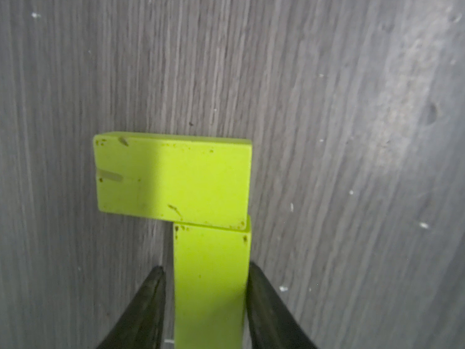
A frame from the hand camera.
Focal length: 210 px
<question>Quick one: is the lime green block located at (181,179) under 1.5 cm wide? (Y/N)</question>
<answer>N</answer>
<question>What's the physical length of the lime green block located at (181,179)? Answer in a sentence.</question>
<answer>The maximum extent of the lime green block located at (181,179) is roughly 5.8 cm.</answer>
